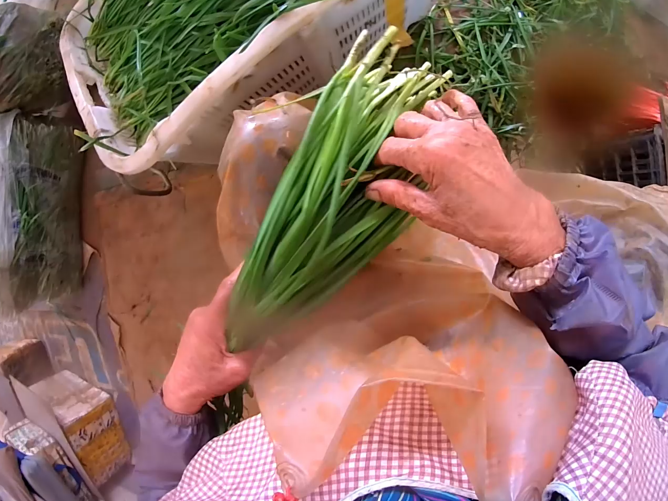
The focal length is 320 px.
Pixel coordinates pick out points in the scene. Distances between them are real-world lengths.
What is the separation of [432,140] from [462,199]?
4.3cm

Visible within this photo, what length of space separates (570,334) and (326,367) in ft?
0.635

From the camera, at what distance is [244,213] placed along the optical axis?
0.292 metres

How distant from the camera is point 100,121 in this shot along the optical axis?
14.76 inches

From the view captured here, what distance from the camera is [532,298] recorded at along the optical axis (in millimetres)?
212

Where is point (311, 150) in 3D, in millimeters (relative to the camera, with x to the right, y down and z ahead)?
(-17, -75, 234)

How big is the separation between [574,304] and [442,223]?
0.384ft

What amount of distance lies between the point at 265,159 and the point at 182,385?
219 millimetres

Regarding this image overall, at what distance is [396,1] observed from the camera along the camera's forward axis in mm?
418

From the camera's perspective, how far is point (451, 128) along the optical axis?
19.2cm

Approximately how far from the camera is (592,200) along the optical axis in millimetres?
324

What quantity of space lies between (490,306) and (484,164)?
0.417 ft

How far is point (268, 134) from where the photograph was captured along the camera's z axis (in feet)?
0.870

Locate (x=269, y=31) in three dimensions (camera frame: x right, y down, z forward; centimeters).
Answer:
(-7.6, -25.4, 30.6)

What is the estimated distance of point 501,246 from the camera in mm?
197

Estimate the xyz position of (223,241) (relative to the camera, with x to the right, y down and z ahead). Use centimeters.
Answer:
(-11.6, -0.9, 32.3)

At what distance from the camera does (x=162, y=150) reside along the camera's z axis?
0.357 metres
